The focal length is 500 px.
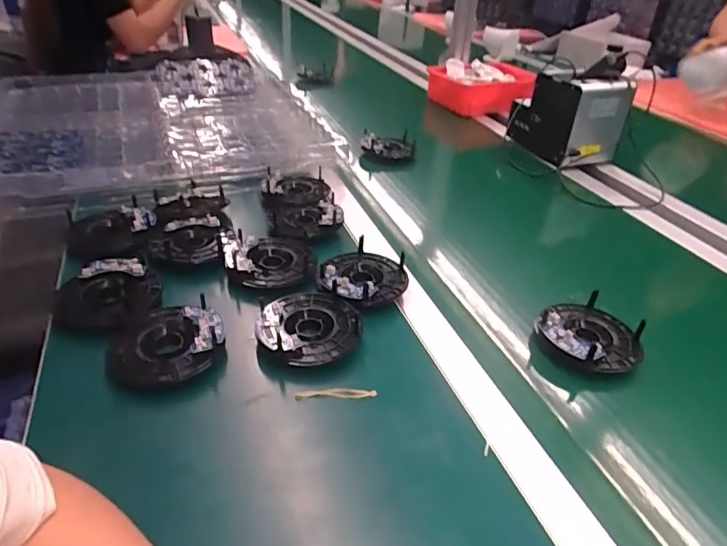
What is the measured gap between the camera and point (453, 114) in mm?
1256

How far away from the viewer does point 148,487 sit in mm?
350

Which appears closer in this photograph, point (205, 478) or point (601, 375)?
point (205, 478)

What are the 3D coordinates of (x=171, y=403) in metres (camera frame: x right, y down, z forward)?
(-0.163, 0.111, 0.424)

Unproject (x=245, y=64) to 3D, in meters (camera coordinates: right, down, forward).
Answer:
(-0.285, -0.505, 1.203)

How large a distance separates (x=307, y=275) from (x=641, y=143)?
1.22 metres

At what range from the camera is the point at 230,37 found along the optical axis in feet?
6.48

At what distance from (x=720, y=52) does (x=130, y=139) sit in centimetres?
134.0

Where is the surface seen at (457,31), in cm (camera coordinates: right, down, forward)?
(24.7, -63.5, 131.1)

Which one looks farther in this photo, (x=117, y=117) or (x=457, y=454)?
(x=117, y=117)

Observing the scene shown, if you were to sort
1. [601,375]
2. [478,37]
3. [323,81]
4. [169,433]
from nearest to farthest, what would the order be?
1. [169,433]
2. [601,375]
3. [323,81]
4. [478,37]

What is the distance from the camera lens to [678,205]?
33.11 inches

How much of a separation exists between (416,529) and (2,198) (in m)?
0.66

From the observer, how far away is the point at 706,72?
4.049 ft

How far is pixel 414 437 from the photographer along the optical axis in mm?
404

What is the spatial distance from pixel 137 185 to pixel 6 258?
2.222ft

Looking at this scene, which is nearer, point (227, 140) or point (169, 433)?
point (169, 433)

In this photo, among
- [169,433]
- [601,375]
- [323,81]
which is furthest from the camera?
[323,81]

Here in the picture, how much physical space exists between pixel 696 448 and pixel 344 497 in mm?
872

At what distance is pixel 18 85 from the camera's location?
1.05 m

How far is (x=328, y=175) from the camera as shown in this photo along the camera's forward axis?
812 millimetres

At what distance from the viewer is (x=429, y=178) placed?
1438 millimetres

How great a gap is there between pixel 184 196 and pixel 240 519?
493 mm
